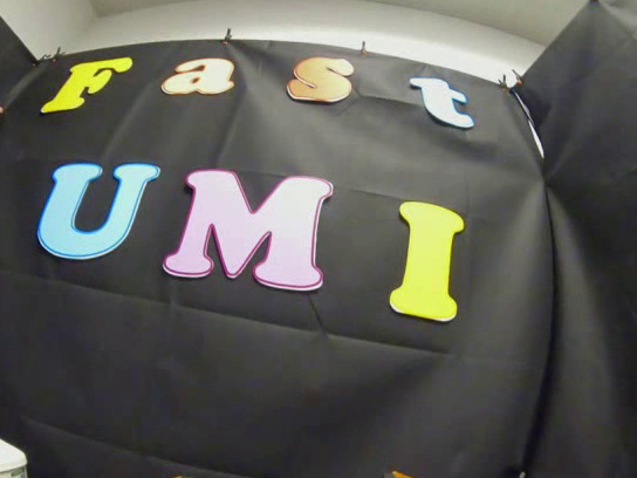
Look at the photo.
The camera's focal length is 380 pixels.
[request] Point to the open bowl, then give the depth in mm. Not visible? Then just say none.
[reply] none
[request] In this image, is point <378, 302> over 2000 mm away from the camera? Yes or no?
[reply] No
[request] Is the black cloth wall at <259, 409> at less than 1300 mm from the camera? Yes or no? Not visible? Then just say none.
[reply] Yes
